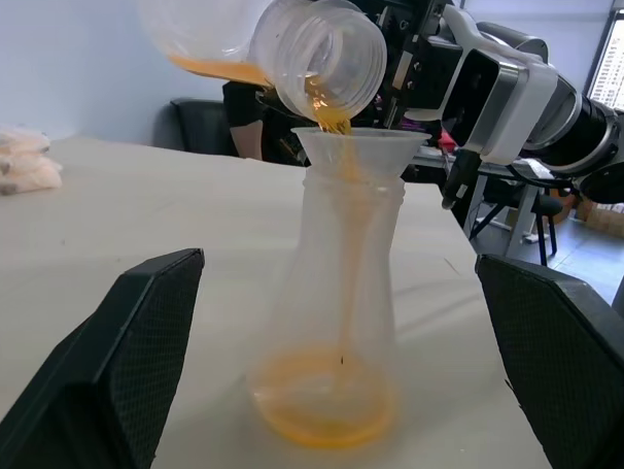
Next, the distance between pixel (528, 108) and pixel (392, 187). Answer in millimetres. Roughly is fine. Tell me briefly.
roughly 77 millimetres
Give the 3D distance separating pixel (462, 64) and pixel (466, 33). Answer in millimetres. Roughly is fine. Tell me briefly.
Best guess: 14 millimetres.
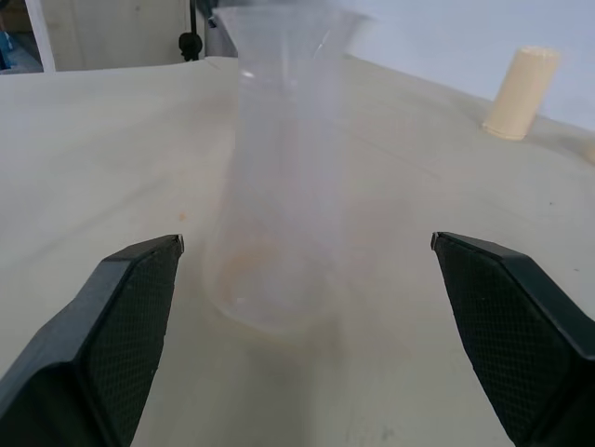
Next, the distance between pixel (523, 433) and pixel (539, 397). Answer in millimetres. Roughly is fine. Tell me briefly.
roughly 9 millimetres
Give the 3D distance separating pixel (122, 386) and pixel (472, 303). Answer in millimetres. Roughly is fine. Tell me briefly.
Best guess: 74 millimetres.
